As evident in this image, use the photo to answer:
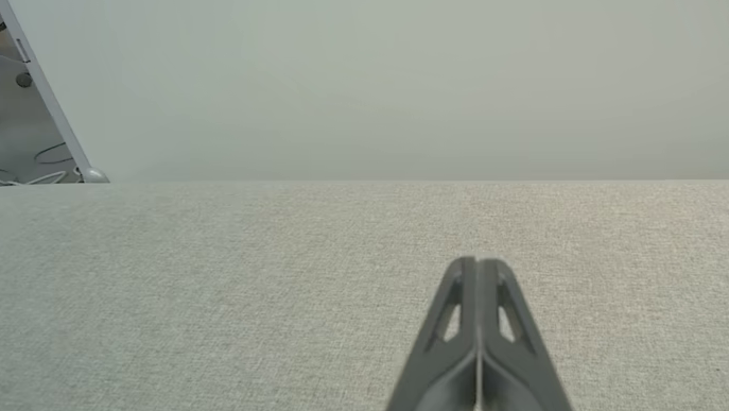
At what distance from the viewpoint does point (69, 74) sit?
0.854 metres

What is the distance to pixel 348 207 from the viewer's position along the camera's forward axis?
445 mm

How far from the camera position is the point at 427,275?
336 mm

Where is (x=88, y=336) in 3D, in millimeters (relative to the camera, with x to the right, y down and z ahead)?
(-167, 81, 347)

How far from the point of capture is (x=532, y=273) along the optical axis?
321mm

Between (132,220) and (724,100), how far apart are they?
0.608 metres

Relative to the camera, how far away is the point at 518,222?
0.380 meters

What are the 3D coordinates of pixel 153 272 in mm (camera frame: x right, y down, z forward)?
(-147, 48, 396)

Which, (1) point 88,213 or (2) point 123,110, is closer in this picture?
(1) point 88,213

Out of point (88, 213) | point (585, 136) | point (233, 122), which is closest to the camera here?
point (88, 213)

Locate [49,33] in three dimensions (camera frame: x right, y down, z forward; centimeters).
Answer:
(-44.3, -24.4, 82.5)

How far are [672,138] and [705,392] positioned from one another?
42.7 cm

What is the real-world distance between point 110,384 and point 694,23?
590 mm

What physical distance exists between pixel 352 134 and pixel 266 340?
1.473 feet

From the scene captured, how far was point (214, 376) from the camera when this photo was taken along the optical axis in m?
0.295

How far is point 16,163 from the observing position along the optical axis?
1.838 m

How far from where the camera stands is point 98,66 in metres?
0.826

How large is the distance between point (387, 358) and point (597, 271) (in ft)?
0.477

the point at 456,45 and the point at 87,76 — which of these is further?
the point at 87,76

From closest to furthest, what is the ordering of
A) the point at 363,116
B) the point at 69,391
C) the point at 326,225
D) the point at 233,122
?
1. the point at 69,391
2. the point at 326,225
3. the point at 363,116
4. the point at 233,122

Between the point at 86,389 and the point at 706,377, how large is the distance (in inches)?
12.91

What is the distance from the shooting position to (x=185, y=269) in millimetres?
394

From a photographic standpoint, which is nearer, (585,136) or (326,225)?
(326,225)
